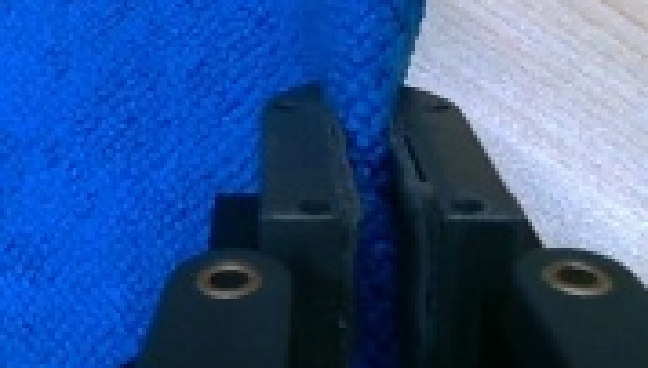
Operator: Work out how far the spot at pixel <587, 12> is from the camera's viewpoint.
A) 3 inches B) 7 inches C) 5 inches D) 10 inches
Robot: C
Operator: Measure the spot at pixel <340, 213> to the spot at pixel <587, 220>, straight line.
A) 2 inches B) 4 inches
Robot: A
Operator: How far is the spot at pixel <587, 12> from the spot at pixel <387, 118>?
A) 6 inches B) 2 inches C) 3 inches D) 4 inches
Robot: B
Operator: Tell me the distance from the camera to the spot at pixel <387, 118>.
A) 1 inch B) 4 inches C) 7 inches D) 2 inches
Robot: B
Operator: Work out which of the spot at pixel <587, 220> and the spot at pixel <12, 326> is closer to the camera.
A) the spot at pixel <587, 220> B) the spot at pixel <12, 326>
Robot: B
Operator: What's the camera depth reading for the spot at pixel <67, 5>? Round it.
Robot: 4 inches
